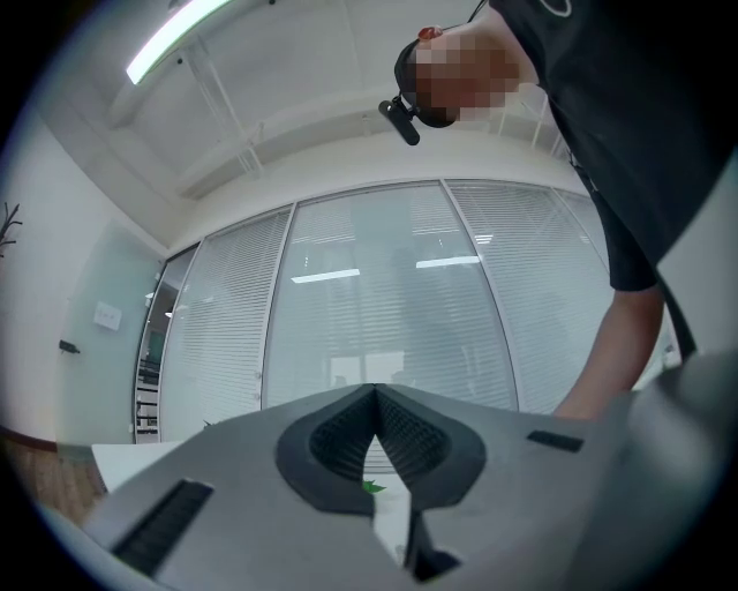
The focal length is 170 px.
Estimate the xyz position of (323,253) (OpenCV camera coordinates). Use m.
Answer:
(-0.266, -0.249, 0.949)

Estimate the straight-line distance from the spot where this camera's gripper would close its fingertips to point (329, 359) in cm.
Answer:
68.3

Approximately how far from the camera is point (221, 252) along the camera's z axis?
1.120m

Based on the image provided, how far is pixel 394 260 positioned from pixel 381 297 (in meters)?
0.211

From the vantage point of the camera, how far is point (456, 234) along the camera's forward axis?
2.849 ft

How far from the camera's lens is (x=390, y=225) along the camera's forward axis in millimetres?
954

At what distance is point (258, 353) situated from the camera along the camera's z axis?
76.8 centimetres

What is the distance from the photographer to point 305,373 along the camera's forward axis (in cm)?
71.8

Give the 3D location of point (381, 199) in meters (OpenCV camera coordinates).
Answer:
(0.069, -0.647, 1.053)

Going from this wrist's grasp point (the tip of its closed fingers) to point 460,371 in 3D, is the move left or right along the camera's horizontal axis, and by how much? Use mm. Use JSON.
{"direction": "right", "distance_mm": 357}

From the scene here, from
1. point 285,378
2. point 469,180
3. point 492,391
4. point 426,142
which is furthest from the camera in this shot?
point 426,142

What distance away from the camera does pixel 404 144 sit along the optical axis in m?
1.321

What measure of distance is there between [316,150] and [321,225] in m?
1.262

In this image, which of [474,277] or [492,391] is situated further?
[474,277]

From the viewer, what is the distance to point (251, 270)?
987mm

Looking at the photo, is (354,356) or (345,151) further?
(345,151)

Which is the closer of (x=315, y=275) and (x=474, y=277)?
(x=474, y=277)

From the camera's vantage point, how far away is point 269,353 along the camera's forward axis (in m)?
0.770

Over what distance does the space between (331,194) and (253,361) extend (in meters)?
1.171

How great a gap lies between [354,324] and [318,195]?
988mm

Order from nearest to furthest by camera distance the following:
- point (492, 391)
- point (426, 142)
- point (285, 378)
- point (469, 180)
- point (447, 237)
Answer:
point (492, 391) < point (285, 378) < point (447, 237) < point (469, 180) < point (426, 142)

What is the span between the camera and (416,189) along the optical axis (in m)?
1.047

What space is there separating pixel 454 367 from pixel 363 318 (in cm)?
44.1

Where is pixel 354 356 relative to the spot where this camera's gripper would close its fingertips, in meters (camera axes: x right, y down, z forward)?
(-0.076, 0.198, 0.609)

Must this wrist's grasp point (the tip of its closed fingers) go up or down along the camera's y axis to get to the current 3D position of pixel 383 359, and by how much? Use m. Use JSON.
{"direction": "down", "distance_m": 0.205}

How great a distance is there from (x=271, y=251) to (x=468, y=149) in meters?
1.910

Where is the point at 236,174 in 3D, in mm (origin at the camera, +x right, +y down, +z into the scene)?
(-1743, -1602, 1657)
